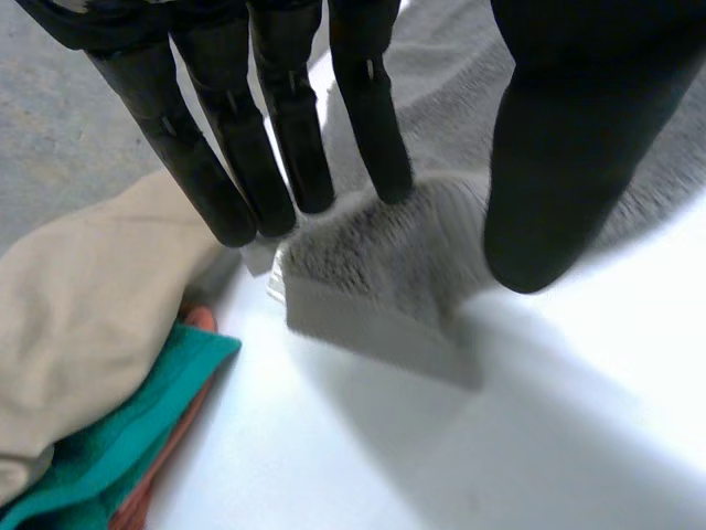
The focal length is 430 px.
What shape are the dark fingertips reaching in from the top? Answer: They are long and narrow with rounded ends.
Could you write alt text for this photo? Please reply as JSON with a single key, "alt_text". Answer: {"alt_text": "Black gripper fingers over a fuzzy grey cloth on a white surface, with beige, teal and orange-brown fabrics to the left."}
depth of the orange cloth at (196, 322) Answer: 32.6 cm
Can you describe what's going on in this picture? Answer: A black robotic or gripper hand reaches down over a white surface, with its fingers around the raised corner of a fuzzy grey cloth. On the left, beige, teal and orange-brown fabrics lie in a loose pile, and a speckled grey surface shows in the upper left.
In this image, which is closer: the teal cloth at (122, 432) or the spot at pixel (237, 403)? Answer: the teal cloth at (122, 432)
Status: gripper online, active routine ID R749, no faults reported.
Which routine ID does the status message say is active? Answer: The active routine ID is R749.
